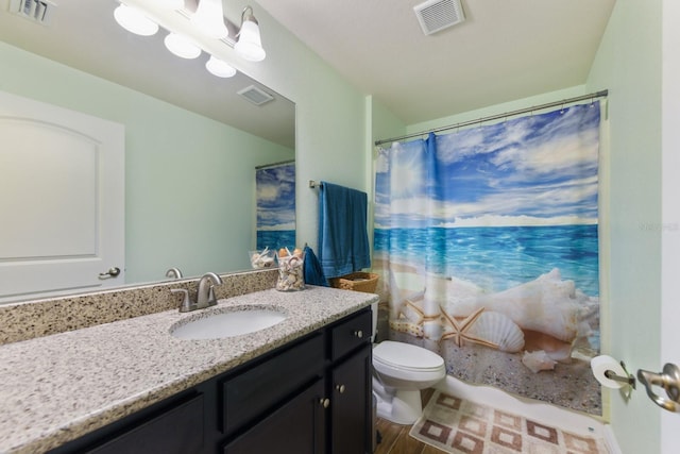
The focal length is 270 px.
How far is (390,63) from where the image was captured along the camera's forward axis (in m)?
1.71

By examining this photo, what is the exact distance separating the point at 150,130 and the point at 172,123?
0.29ft

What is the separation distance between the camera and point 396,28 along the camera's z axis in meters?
1.42

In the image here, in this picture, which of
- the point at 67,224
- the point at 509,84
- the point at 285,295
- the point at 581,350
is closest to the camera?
the point at 67,224

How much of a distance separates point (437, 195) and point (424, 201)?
0.32ft

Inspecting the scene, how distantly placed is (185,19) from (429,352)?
210cm

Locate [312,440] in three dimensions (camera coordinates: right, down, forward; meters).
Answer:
(-0.09, 0.71, 0.88)

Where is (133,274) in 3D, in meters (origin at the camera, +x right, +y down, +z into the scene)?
(-0.73, 0.17, 0.94)

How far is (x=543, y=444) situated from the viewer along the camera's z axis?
4.74ft

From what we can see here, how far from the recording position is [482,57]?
5.34 feet

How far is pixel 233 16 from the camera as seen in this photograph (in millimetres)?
1209

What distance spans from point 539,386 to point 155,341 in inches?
78.8

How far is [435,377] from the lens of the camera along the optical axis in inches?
58.4

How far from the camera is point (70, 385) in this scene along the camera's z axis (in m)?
0.50

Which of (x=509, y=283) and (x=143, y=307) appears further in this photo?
(x=509, y=283)

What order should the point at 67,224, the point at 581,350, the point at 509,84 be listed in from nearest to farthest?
the point at 67,224
the point at 581,350
the point at 509,84

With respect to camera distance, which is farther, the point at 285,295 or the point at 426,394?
the point at 426,394

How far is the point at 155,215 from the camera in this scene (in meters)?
1.00

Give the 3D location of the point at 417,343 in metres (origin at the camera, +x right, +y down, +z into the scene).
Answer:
(0.57, 0.86, 1.96)

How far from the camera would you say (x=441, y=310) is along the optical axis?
1.88 metres

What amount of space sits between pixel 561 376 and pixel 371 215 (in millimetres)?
1537

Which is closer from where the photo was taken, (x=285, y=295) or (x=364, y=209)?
(x=285, y=295)

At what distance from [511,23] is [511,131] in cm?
58
